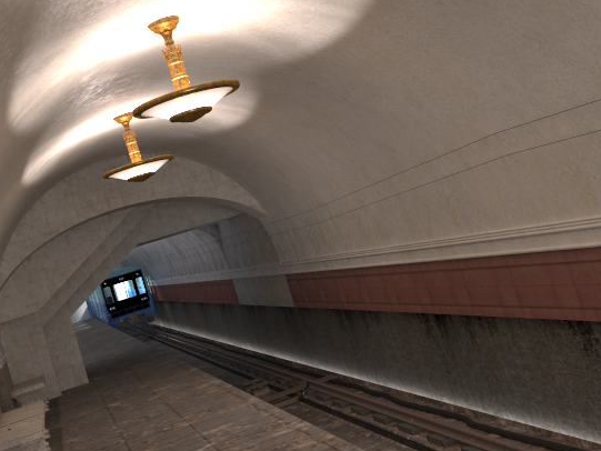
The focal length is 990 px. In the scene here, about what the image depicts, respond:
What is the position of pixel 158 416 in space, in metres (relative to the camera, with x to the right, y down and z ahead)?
(-1.87, 2.49, 13.07)

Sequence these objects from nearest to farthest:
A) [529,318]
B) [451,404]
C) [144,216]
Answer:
[529,318] < [451,404] < [144,216]

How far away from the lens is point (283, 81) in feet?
37.8

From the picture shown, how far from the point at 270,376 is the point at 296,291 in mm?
2130

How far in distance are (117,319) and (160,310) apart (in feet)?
7.15

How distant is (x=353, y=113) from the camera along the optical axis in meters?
11.5

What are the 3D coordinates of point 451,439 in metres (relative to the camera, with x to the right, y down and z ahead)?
(1.71, 2.42, 11.50)

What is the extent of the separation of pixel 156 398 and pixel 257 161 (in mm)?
4147

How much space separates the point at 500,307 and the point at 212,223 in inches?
507

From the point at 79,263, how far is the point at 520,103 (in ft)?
39.2

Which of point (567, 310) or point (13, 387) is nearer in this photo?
point (567, 310)

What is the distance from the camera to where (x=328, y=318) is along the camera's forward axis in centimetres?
1793

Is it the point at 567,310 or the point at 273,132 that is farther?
the point at 273,132

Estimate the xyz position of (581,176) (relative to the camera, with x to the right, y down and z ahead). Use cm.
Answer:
(237, -42, 841)

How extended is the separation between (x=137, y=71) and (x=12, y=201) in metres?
3.94

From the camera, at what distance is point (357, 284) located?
15379mm

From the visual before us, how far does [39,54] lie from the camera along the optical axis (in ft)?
24.0

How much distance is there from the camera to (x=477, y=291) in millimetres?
11234

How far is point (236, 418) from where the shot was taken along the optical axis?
11.2 metres

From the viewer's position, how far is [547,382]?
10.5m

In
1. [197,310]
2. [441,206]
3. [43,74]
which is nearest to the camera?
[43,74]

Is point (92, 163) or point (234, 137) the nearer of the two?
point (234, 137)

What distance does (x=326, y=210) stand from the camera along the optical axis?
50.5 feet
